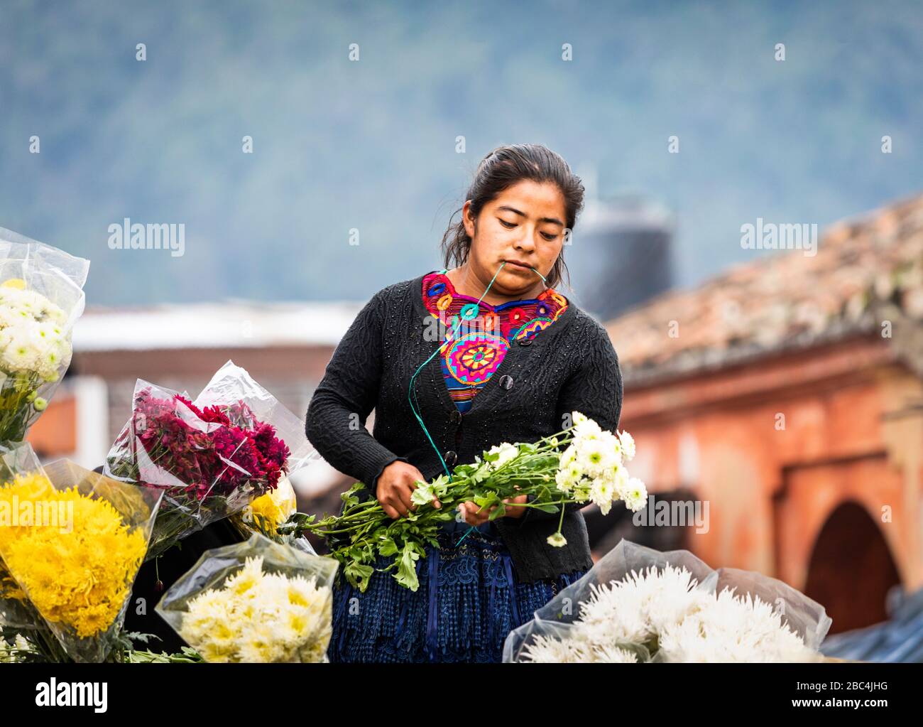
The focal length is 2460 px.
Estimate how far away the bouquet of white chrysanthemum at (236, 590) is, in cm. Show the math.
Endpoints: (157, 605), (332, 605)
Physical size ≈ 26.4 cm
Size in the image = 332 - 157 = 175 px
Depth = focal length × physical size / size in the image = 2460 × 26.4 / 175 = 371.1 cm
